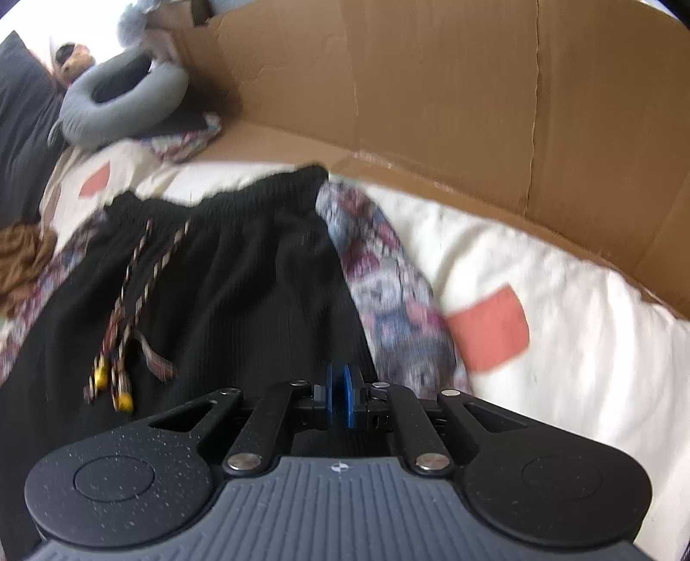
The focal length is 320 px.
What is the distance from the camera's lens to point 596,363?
0.153 meters

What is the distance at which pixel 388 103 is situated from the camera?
281mm

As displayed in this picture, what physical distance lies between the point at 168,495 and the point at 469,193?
1.032 ft

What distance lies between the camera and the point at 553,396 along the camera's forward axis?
153 millimetres

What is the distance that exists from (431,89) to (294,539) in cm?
29.9

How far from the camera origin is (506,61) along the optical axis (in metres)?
0.159

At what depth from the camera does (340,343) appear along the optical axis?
18.8cm

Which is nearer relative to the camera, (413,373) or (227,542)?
(227,542)

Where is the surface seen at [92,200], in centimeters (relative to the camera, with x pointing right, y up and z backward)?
(-38.1, 14.3, -36.3)

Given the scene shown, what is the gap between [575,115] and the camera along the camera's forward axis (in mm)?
150

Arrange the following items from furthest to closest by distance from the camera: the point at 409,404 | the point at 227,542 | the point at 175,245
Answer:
the point at 175,245, the point at 409,404, the point at 227,542

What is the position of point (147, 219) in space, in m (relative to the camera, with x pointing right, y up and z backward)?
(-0.202, 0.078, -0.280)

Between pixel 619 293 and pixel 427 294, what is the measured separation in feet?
0.487

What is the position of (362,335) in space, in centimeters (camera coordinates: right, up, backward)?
(1.0, -2.3, -18.8)

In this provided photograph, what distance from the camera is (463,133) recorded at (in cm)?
24.3

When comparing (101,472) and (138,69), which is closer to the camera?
(101,472)

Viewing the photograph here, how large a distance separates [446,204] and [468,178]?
0.111 ft

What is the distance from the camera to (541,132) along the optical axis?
0.183m

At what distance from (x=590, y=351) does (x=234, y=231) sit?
275 mm

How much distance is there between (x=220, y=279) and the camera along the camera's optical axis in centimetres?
23.0

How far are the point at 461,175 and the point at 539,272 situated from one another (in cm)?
12.9

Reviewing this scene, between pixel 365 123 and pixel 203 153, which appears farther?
pixel 203 153

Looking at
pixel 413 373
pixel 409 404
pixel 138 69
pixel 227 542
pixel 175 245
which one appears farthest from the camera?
pixel 138 69
